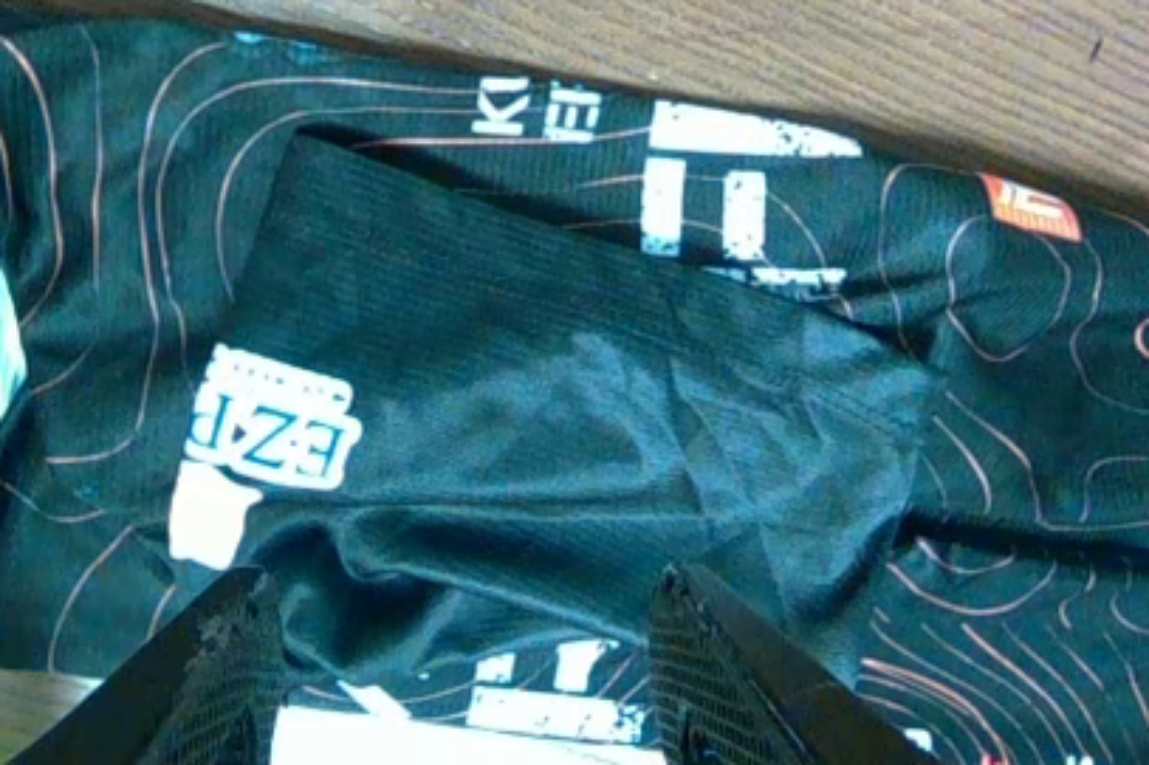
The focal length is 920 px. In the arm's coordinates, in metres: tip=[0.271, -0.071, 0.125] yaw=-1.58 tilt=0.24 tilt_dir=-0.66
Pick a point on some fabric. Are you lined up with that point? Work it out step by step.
Fabric: at (1085, 376)
Going straight down, the gripper lands at: (389, 305)
Error right in the image ≈ 0.190 m
Error up in the image ≈ -0.030 m
Image right, in the arm's axes = (cos(yaw), sin(yaw)) = (cos(-1.58), sin(-1.58)) = (-0.009, -1.000)
Image up, in the arm's axes = (-sin(yaw), cos(yaw)) = (1.000, -0.009)
Move = error right × image right + error up × image up = 0.190 × (-0.009, -1.000) + (-0.030) × (1.000, -0.009) = (-0.032, -0.190) m
Target = tip + move = (0.271, -0.071) + (-0.032, -0.190) = (0.239, -0.261) m
Length of the move = √((-0.032)² + (-0.190)²) = 0.193 m
Lined up (within 0.02 m)? 0.193 ≥ 0.02, so no
